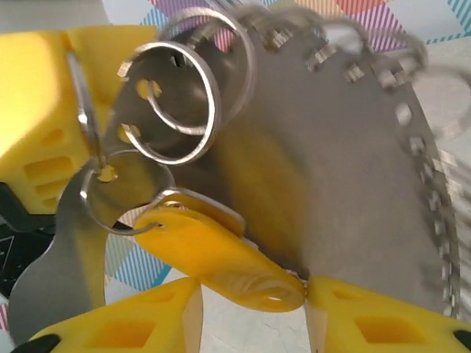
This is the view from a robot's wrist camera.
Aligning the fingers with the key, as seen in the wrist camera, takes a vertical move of 15 mm up.
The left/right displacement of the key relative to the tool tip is 7 mm left.
